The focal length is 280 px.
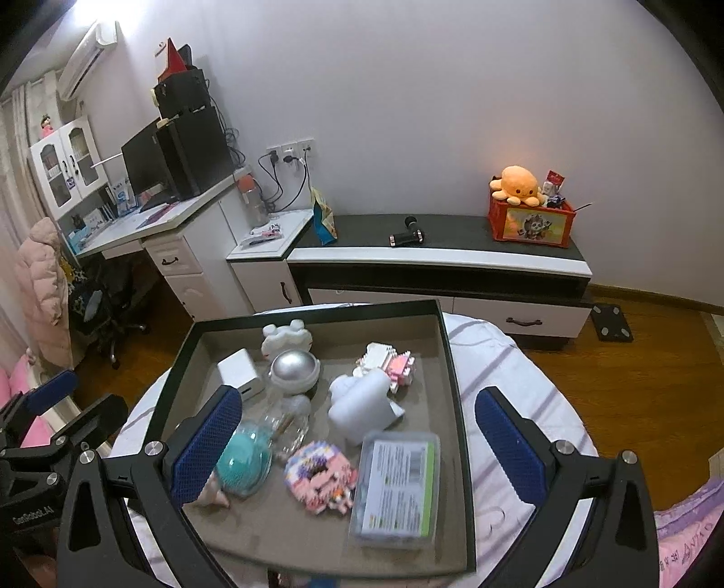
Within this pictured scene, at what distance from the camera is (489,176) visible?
95.3 cm

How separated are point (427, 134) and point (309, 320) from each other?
3.251 ft

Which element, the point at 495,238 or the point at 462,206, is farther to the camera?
the point at 462,206

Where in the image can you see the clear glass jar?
(289, 423)

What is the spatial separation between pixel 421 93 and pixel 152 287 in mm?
2378

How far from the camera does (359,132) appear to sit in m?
0.963

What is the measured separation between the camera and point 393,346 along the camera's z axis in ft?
0.940

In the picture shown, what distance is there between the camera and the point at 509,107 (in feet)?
2.368

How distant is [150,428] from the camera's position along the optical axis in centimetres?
19.7

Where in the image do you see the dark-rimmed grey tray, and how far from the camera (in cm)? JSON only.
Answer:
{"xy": [456, 407], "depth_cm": 18.7}

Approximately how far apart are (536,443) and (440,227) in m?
1.078

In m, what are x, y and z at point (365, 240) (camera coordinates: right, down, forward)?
(0.034, -0.265, 1.046)

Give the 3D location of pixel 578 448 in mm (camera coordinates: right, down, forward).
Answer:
(200, 124, 168)

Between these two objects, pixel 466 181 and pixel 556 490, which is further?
pixel 466 181

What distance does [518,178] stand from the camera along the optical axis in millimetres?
759

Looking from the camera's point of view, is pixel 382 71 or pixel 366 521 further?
pixel 382 71

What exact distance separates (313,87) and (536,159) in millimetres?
941

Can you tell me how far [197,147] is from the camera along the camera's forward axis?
88.3cm

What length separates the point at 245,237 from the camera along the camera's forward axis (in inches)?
46.93
